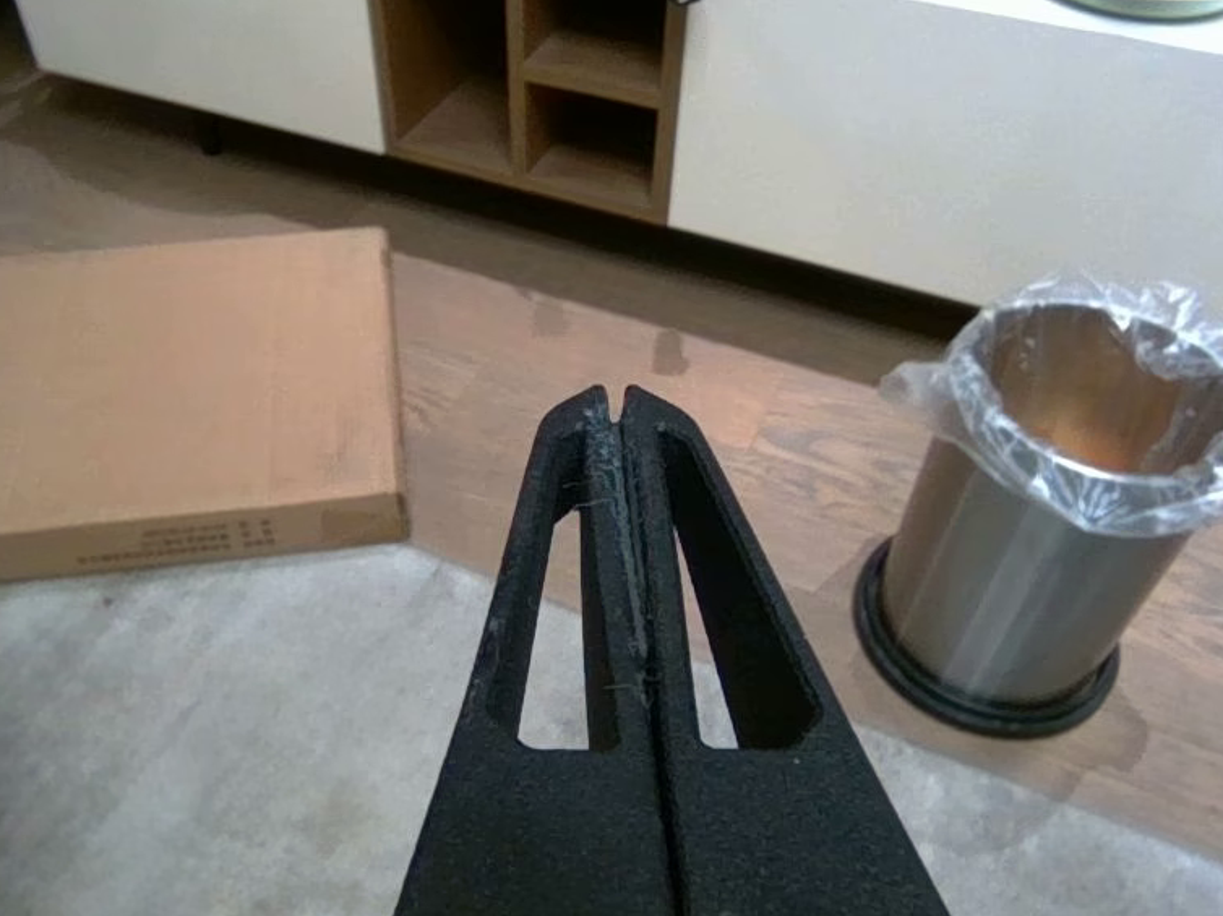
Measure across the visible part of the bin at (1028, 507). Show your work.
Real span ≈ 38.7 cm
Edge pixels: (868, 659), (1221, 325)
Apparent span = sqrt((1221 - 868)^2 + (659 - 325)^2) = 486 px
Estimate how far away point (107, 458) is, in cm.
104.5
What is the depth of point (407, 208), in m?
1.48
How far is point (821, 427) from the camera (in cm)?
117.6
